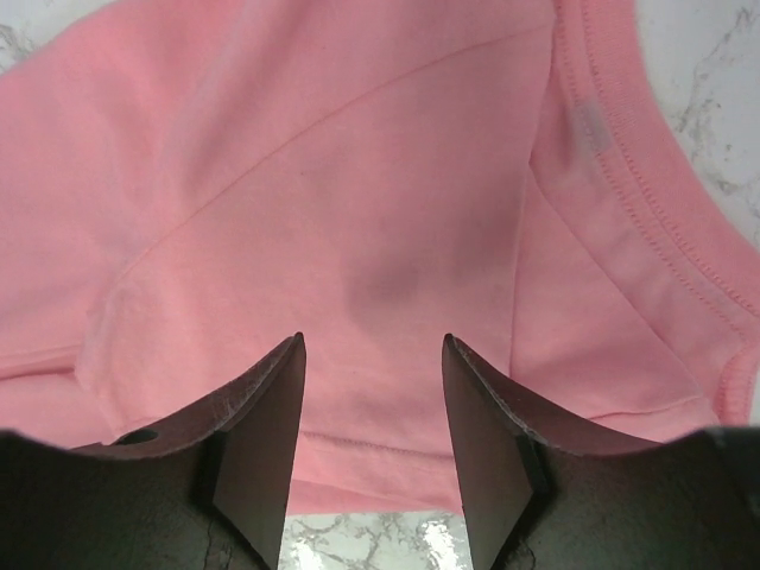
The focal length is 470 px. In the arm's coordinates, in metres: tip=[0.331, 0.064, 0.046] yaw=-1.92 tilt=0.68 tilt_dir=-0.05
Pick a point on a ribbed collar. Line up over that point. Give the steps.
Ribbed collar: at (641, 178)
Spot straight below the gripper: (394, 317)
Offset right in the picture ≈ 0.084 m
Offset up in the picture ≈ 0.054 m
Picture right, in the arm's axes = (cos(yaw), sin(yaw)) = (cos(-1.92), sin(-1.92)) = (-0.342, -0.940)
Picture up, in the arm's axes = (-sin(yaw), cos(yaw)) = (0.940, -0.342)
Move = offset right · picture right + offset up · picture up = 0.084 · (-0.342, -0.940) + 0.054 · (0.940, -0.342) = (0.022, -0.097) m
Target = tip + move = (0.331, 0.064) + (0.022, -0.097) = (0.353, -0.033) m
Length of the move = √(0.022² + (-0.097)²) = 0.099 m
Lined up before the move (within 0.02 m)? 0.099 ≥ 0.02, so no
